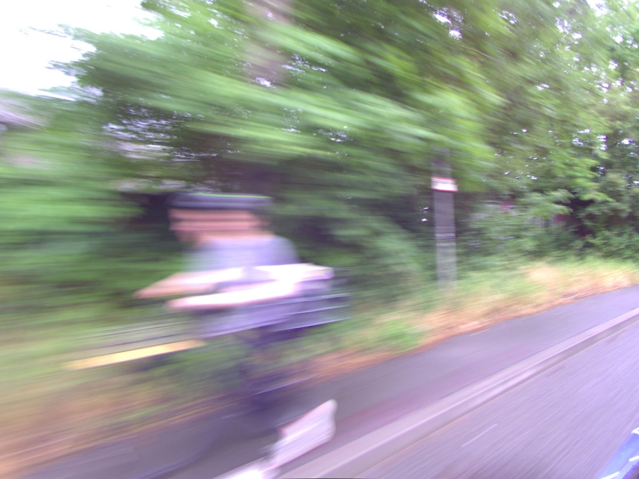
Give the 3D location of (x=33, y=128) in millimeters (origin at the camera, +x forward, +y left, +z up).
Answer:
(5055, 3597, 1343)

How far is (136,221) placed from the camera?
19.8 feet

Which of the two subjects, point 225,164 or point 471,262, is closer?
point 225,164

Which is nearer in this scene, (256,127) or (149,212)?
(256,127)

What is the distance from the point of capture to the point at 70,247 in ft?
14.0

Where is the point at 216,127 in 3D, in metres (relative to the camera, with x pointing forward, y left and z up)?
(3.17, 0.82, 0.86)

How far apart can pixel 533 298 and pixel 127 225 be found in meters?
7.15

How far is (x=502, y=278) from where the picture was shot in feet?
24.7

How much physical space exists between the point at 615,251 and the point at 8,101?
16.1 metres

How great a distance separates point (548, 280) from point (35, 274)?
909cm

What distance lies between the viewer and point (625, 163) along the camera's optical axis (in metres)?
14.2

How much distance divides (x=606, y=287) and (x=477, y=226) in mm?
4024

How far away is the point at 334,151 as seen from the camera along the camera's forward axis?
527 centimetres

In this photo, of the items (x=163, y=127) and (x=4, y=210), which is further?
(x=163, y=127)

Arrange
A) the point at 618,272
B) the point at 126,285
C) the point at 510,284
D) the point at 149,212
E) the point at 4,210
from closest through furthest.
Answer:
1. the point at 4,210
2. the point at 126,285
3. the point at 149,212
4. the point at 510,284
5. the point at 618,272

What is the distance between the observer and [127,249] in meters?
6.00

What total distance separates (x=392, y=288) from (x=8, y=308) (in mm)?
4640

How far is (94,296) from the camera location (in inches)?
176

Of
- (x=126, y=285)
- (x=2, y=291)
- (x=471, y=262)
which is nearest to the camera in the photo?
(x=126, y=285)

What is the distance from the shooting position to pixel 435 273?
7927mm

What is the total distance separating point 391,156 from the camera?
5.79 meters

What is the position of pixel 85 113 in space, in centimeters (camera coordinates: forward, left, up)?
(397, 232, 121)

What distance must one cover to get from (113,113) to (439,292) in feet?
16.7
